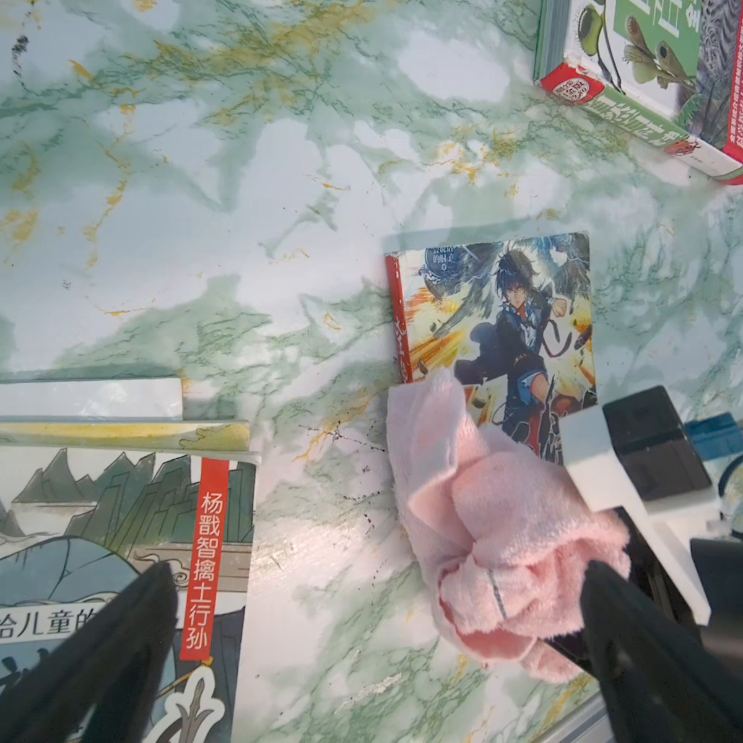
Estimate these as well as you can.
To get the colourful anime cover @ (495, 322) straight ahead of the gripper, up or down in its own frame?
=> Move the gripper down.
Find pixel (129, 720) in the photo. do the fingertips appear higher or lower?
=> In the photo, the fingertips appear higher than pixel (129, 720).
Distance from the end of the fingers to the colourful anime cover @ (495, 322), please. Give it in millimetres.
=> Distance is 207mm.
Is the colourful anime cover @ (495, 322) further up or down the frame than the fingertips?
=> The colourful anime cover @ (495, 322) is further up in the frame.
